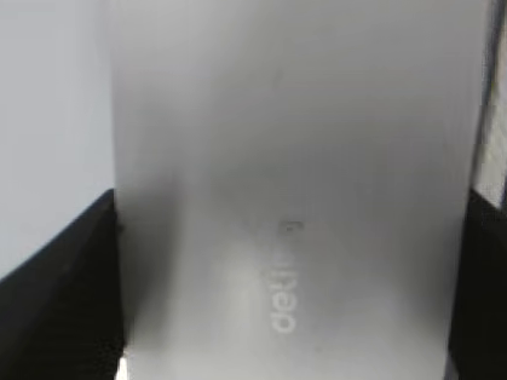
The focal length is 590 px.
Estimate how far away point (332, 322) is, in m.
0.104
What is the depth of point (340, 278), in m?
0.101
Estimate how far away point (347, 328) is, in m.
0.104
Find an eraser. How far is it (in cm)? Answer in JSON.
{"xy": [294, 76], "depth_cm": 9.4}
